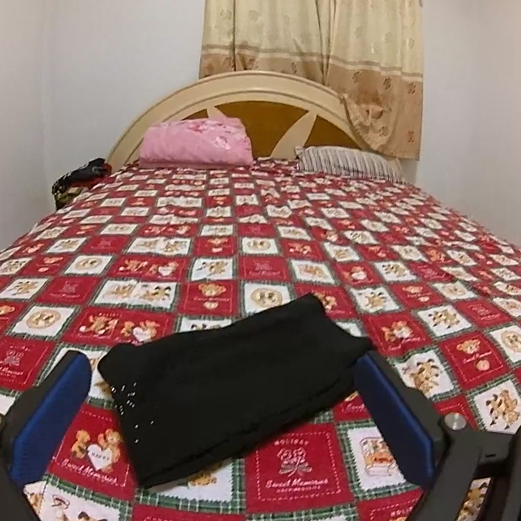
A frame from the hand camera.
the pink pillow at (197, 141) tip-to-tip length - 2 feet
